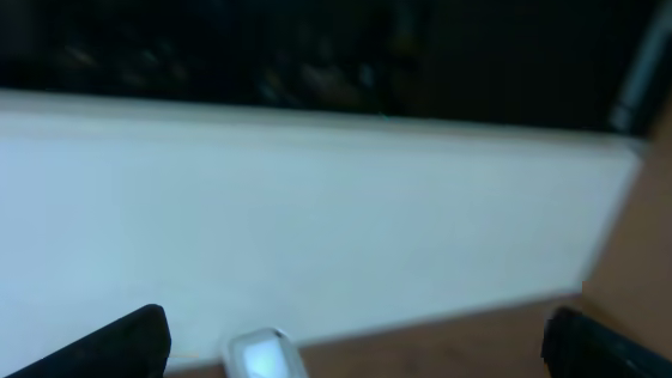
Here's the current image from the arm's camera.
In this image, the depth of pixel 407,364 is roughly six hundred fifty-seven millimetres.
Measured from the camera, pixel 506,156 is six hundred twenty-nine millimetres away.
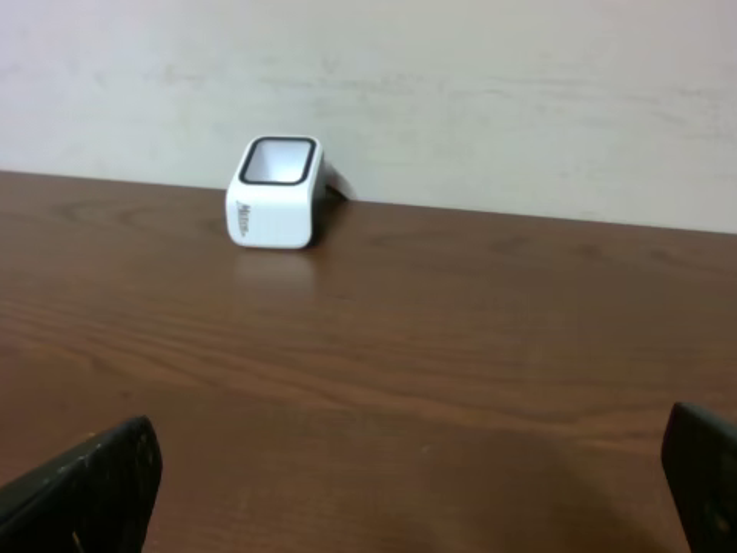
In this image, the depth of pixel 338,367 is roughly three hundred fifty-seven millimetres.
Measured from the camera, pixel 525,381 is three hundred thirty-seven millimetres away.
